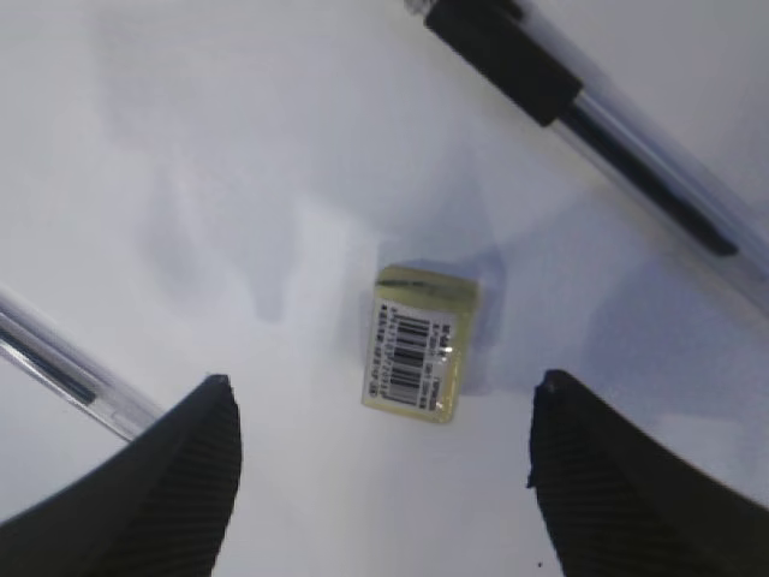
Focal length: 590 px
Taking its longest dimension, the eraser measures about 3.4 cm.
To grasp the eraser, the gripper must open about 2.1 cm.
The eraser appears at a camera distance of 12.9 cm.
